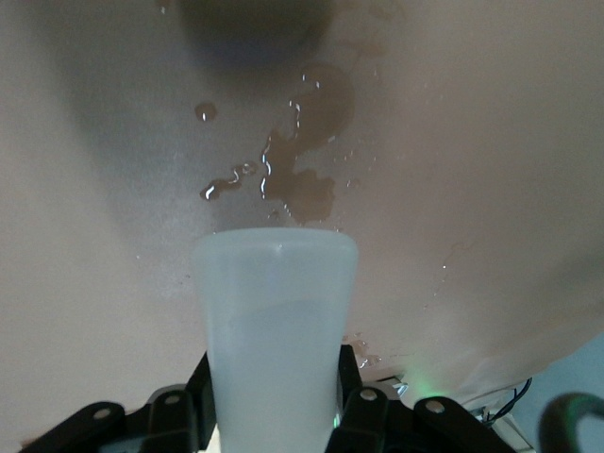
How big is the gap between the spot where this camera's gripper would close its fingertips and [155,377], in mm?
293

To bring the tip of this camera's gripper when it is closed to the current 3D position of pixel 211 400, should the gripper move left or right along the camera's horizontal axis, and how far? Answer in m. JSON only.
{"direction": "left", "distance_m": 0.023}

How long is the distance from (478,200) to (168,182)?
0.260m

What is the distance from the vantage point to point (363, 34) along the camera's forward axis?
190 mm

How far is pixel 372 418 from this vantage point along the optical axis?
102 millimetres

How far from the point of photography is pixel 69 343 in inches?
12.12

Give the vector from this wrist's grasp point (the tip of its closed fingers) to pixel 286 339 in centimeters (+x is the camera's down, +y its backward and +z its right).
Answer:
(-2.0, 3.3, 0.4)

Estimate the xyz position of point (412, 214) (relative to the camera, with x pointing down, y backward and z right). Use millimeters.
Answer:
(-11, -314, 94)

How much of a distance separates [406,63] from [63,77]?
177 millimetres

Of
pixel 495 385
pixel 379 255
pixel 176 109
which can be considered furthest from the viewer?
pixel 495 385

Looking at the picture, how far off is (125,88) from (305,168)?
0.115 metres

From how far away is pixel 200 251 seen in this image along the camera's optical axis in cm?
13.8

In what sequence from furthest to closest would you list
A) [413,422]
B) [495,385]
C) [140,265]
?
[495,385], [140,265], [413,422]

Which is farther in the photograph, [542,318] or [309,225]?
[542,318]

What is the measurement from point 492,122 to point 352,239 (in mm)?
135

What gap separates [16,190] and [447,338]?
0.569m

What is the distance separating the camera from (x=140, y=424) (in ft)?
0.363

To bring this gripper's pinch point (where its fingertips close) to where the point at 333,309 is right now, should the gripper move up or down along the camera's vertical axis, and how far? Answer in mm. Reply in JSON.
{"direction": "up", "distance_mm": 28}

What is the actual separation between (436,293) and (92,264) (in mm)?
364

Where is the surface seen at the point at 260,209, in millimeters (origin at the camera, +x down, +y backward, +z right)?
(-13, -260, -31)

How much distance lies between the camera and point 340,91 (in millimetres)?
210

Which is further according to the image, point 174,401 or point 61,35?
point 61,35

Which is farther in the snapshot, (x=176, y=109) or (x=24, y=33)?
(x=176, y=109)

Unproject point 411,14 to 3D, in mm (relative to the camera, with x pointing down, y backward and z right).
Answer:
(-112, -190, 56)

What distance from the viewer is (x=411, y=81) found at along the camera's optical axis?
21.9cm

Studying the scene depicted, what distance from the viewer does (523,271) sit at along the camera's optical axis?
1.529 ft

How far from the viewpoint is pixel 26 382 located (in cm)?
33.1
